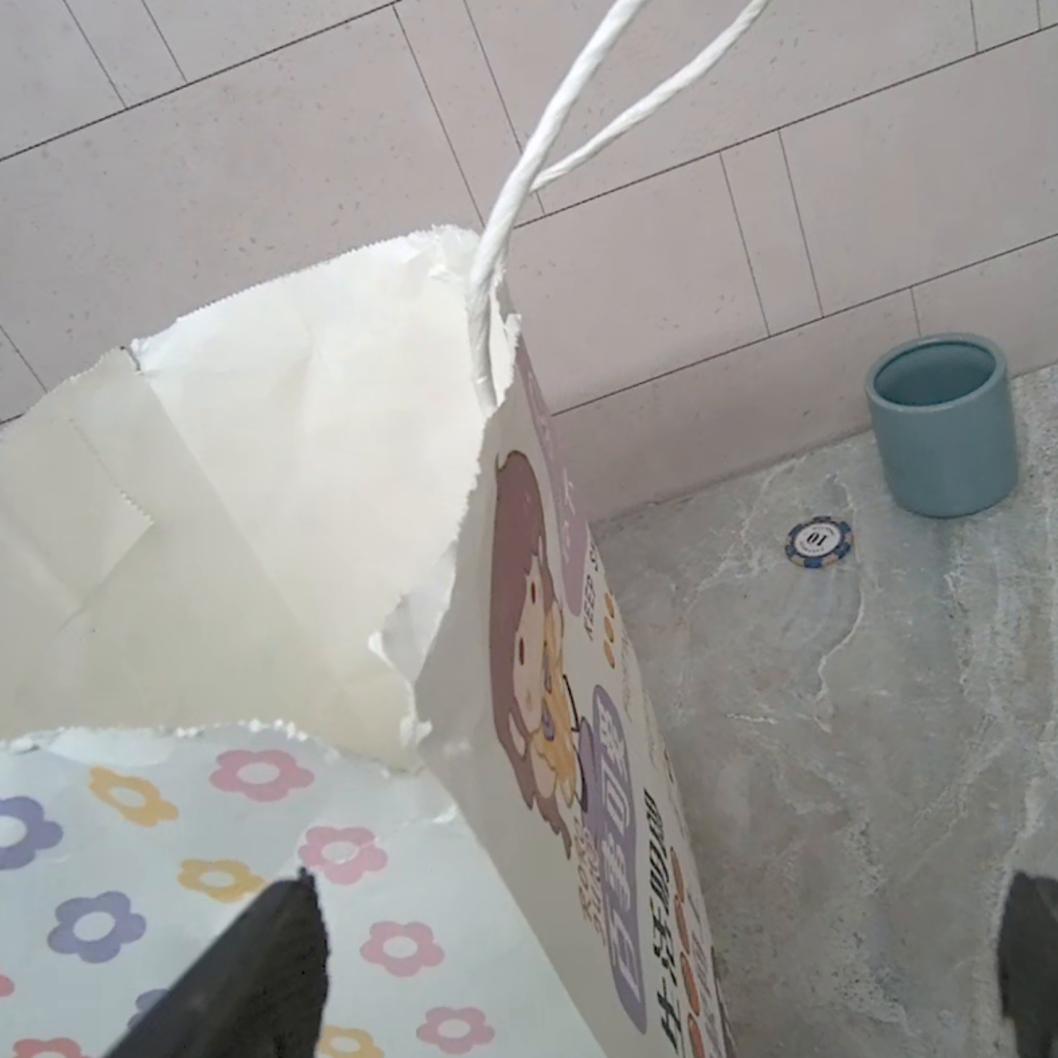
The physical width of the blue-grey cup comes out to 0.072 m.
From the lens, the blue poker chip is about 0.530 m away.
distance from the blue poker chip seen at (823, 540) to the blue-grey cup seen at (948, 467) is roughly 0.084 m
